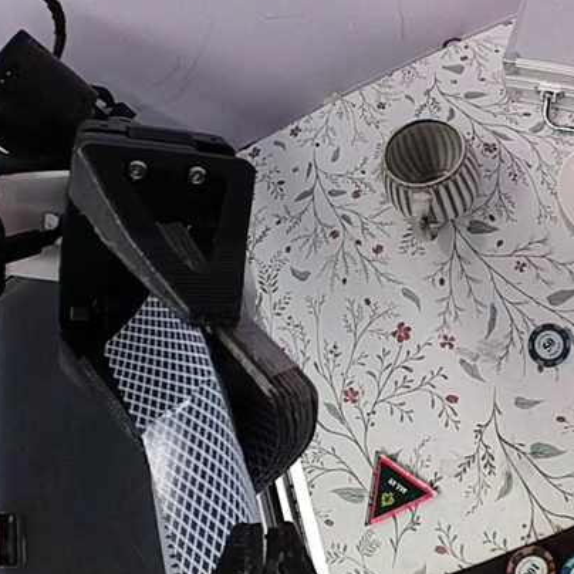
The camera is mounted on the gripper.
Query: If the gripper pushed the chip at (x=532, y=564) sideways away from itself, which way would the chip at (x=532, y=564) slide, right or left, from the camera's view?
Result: Right
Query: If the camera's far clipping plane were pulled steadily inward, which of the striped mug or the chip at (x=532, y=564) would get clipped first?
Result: The striped mug
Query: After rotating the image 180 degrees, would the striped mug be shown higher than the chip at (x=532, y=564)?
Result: No
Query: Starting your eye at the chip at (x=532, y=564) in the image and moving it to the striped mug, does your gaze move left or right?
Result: Left
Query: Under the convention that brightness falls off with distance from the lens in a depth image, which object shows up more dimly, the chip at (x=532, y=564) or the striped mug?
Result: The striped mug
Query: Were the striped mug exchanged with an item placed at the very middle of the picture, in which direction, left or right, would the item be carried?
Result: Right
